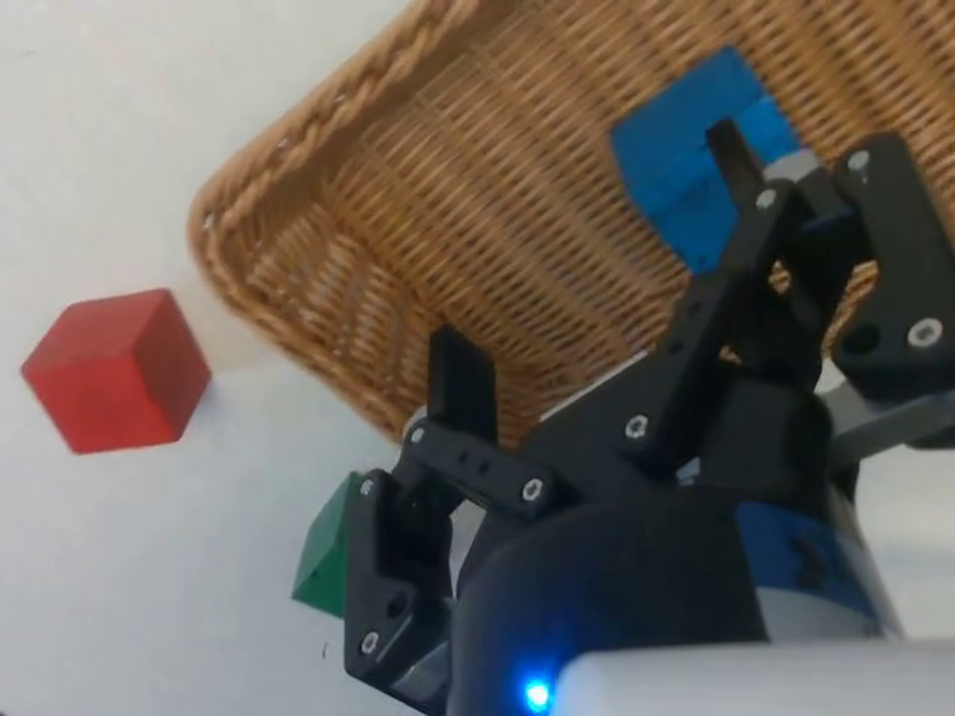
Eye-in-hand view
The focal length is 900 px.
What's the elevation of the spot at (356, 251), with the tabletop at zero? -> Relative to the tabletop, the height of the spot at (356, 251) is 0.7 inches.
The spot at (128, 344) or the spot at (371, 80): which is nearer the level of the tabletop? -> The one that's lower is the spot at (128, 344).
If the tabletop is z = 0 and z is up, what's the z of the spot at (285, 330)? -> The spot at (285, 330) is 2.6 inches above the tabletop.
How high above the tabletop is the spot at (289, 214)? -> Relative to the tabletop, the height of the spot at (289, 214) is 1.3 inches.
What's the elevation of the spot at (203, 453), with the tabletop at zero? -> Relative to the tabletop, the height of the spot at (203, 453) is 0.0 inches.
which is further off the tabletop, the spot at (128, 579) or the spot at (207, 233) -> The one that's higher is the spot at (207, 233).
